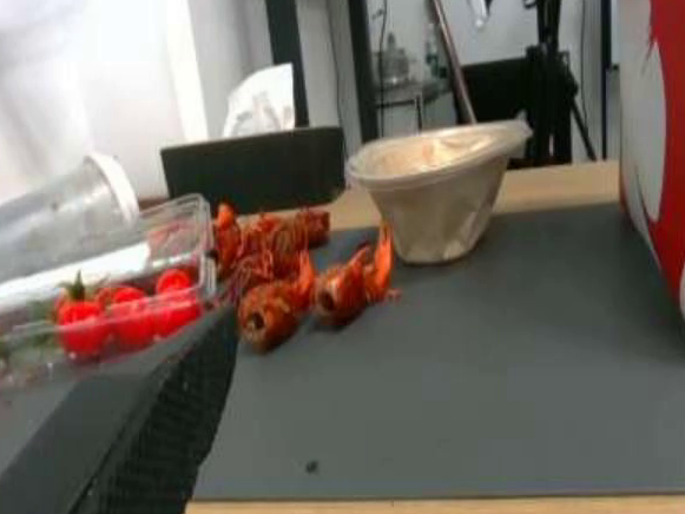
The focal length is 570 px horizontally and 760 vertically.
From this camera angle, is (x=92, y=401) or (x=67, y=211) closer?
(x=92, y=401)

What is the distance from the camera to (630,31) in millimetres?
338

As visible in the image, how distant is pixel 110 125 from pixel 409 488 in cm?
83.8

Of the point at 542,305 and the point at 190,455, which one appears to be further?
the point at 542,305

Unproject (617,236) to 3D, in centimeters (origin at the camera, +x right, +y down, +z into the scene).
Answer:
(22.7, -1.3, 44.6)

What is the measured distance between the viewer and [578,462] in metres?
0.212

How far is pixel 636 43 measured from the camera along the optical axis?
0.329m

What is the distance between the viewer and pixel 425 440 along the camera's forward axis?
248mm

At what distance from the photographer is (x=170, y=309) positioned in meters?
0.398

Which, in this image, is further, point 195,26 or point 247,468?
point 195,26

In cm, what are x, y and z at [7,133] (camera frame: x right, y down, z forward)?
(-54.4, -14.9, 103.5)

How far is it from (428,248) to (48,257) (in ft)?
1.132

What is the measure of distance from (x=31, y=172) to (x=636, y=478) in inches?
41.59

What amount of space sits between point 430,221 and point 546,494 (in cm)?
25.4

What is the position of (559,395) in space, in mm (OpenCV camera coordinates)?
(102, 49, 255)

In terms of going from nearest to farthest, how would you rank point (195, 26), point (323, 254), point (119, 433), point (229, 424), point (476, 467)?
point (119, 433) → point (476, 467) → point (229, 424) → point (323, 254) → point (195, 26)

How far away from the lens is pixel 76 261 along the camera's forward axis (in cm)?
54.1

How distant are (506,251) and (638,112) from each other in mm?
149

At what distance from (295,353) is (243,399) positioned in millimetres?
49

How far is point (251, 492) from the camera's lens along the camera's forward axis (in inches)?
9.52

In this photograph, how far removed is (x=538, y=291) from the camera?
0.371 m

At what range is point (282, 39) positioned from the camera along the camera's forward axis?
39.82 inches

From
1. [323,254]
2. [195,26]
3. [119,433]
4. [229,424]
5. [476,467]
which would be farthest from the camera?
[195,26]
